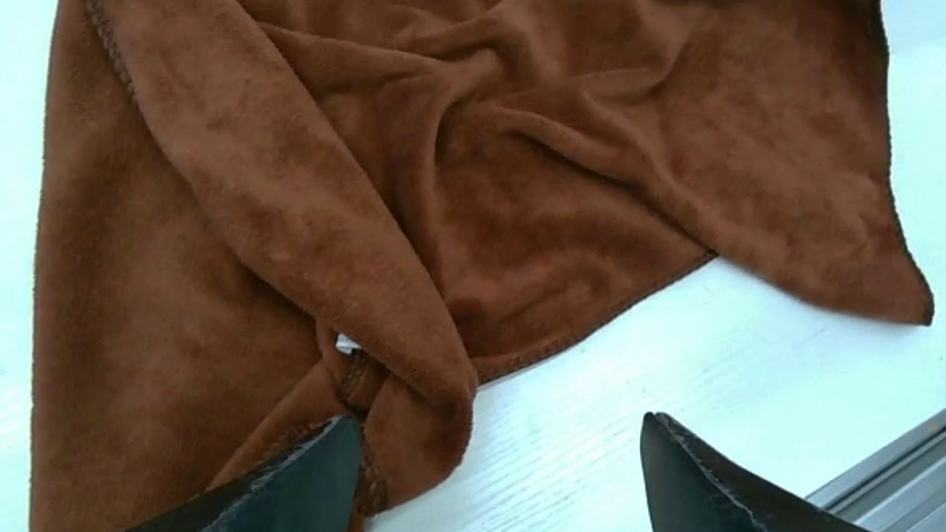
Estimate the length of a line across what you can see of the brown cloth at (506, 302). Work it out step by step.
Real span: about 37.5 cm
Endpoints: (37, 302), (931, 302)
Span in pixels = 931 - 37 = 894 px
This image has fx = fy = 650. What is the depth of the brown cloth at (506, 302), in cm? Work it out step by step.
Distance from the camera = focal length * real span / span in pixels = 650 * 37.5 / 894 = 27.3 cm
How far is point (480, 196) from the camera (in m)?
0.274
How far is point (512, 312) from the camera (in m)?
0.268
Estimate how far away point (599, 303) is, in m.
0.282
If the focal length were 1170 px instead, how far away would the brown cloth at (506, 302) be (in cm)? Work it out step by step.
Distance from the camera = focal length * real span / span in pixels = 1170 * 37.5 / 894 = 49.1 cm
